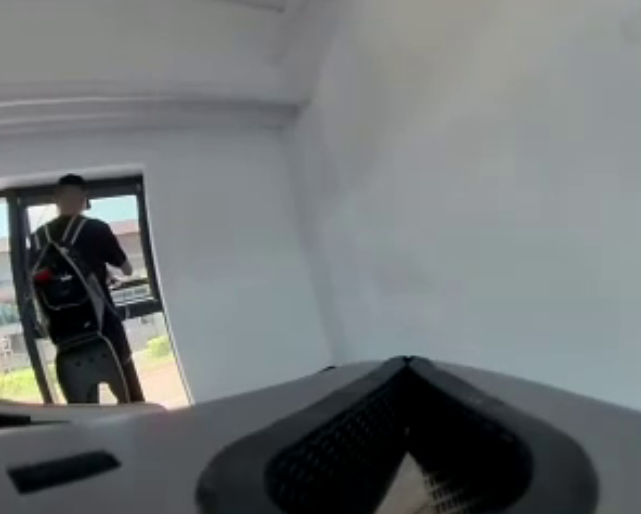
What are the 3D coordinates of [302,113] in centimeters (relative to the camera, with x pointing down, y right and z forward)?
(-97.8, -15.9, 216.3)

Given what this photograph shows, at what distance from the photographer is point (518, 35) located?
32.63 inches

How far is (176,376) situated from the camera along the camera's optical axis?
7.308 feet

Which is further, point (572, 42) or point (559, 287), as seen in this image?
point (559, 287)

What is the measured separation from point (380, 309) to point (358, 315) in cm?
23.7

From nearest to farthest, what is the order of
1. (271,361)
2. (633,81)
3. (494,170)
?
(633,81), (494,170), (271,361)

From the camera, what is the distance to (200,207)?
220.1cm

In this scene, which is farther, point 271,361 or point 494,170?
point 271,361

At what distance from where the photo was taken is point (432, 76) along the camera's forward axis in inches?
47.04

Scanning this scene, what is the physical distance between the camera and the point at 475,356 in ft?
4.49

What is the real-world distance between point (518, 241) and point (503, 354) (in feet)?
1.66

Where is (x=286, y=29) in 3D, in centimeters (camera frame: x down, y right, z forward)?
(-170.9, -34.1, 218.6)

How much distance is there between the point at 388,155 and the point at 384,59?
48.6 cm

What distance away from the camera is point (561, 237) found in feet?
2.99

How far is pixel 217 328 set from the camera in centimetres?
219.4

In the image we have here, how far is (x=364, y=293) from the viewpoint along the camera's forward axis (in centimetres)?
197.0

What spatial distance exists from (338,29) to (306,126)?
0.69 m

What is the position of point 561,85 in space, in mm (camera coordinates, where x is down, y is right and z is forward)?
(-543, 761, 765)

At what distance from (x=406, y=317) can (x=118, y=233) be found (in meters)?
1.97

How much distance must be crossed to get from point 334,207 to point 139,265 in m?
1.40

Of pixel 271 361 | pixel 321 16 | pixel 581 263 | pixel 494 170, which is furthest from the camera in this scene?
pixel 271 361

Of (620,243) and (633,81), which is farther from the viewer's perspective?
(620,243)

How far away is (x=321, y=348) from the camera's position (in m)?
2.50
